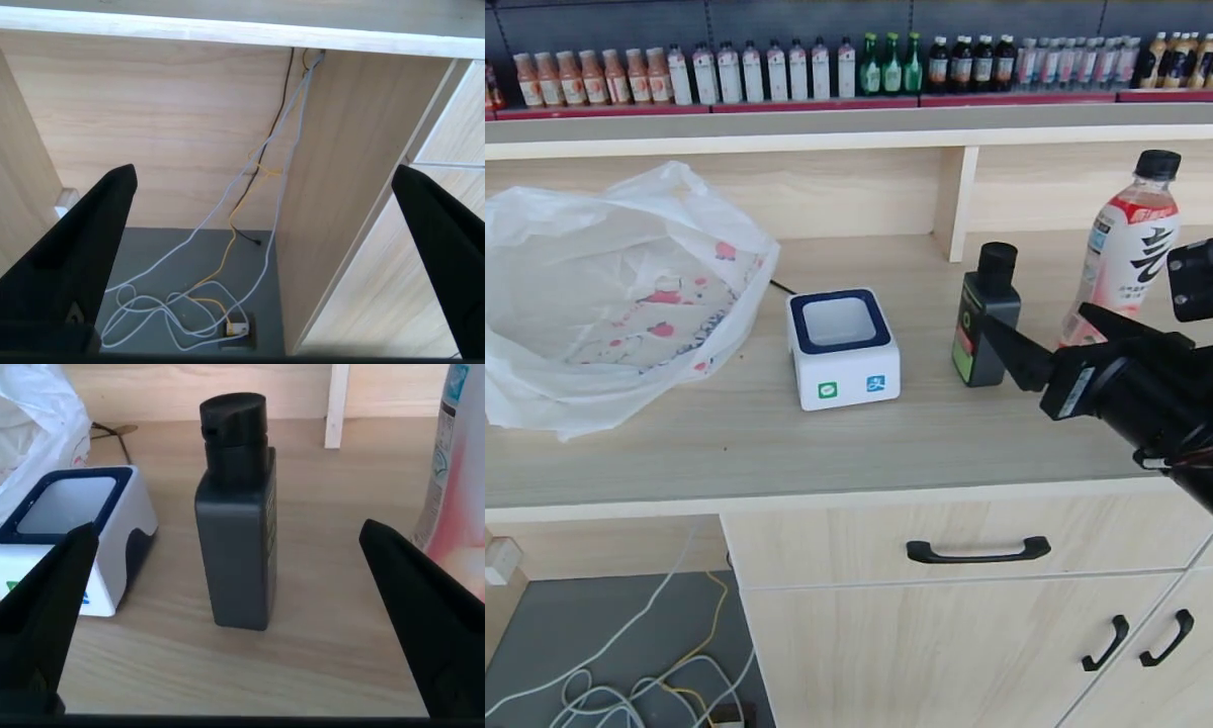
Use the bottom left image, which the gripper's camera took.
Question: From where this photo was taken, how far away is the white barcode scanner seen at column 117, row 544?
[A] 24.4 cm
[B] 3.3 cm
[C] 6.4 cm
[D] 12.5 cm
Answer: A

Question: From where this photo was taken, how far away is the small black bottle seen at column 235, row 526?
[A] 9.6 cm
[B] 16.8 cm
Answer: B

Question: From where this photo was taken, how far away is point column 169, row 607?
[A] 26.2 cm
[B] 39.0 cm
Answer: A

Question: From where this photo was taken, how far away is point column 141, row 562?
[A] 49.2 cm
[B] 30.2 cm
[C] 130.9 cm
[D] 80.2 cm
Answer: B

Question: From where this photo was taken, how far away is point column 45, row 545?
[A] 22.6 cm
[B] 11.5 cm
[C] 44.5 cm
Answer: A

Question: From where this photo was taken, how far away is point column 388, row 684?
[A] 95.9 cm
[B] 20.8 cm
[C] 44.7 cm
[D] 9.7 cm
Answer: B

